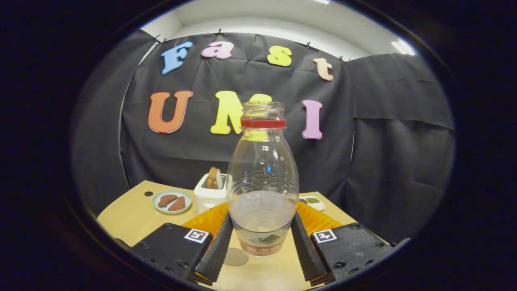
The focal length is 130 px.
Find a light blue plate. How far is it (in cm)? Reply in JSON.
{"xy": [176, 192], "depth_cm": 54.9}
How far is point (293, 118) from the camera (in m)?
0.789
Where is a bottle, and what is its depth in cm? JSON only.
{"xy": [263, 188], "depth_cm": 8.5}
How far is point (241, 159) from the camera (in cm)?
9.0
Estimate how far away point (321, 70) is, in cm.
82.8
